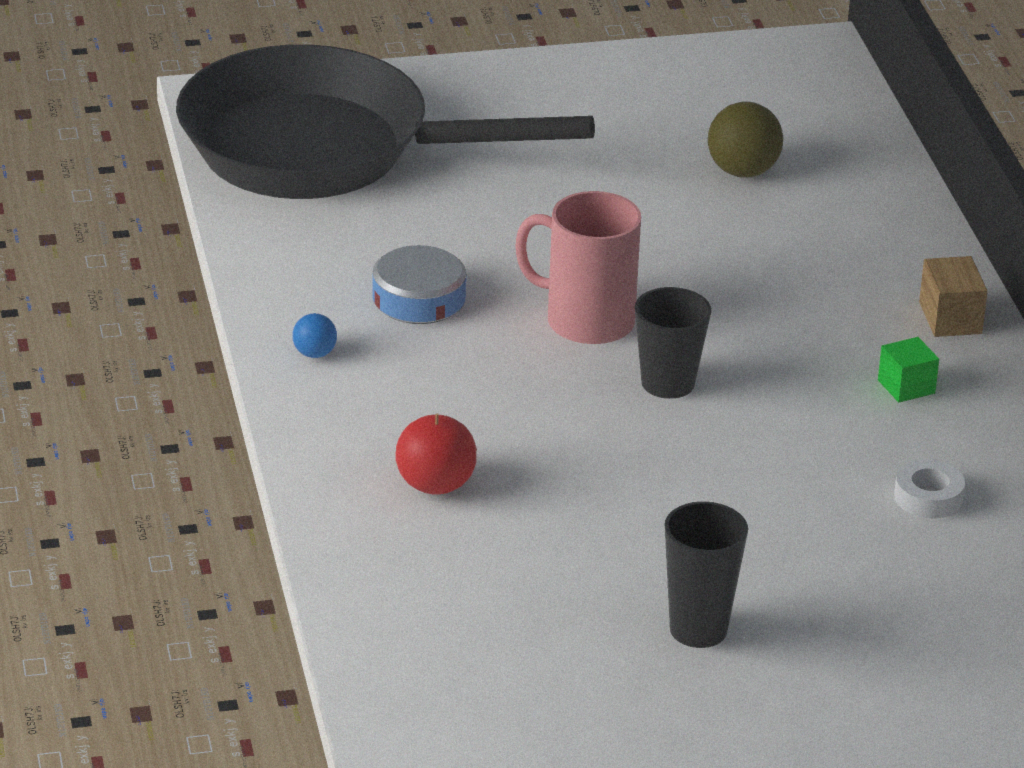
depth from camera for the mug at (588, 265)
I need it in feet. Use a full sentence.
The camera is separated from the mug at (588, 265) by 10.5 feet.

How far is it from the ball at (314, 335) over to the block at (953, 296)? I need it in feet. Use a full sentence.
Taking depth into account, the ball at (314, 335) and the block at (953, 296) are 1.9 feet apart.

I need to know: is the cup at (670, 339) over 7 feet from the camera? True or false?
true

Depth of the block at (953, 296) from the viewer? I need it in feet. Use a full sentence.
The z-distance from the camera to the block at (953, 296) is 10.7 feet.

Estimate depth: the point at (871, 333). I need it in feet. Use a full sentence.
The point at (871, 333) lies at roughly 10.7 feet from the camera.

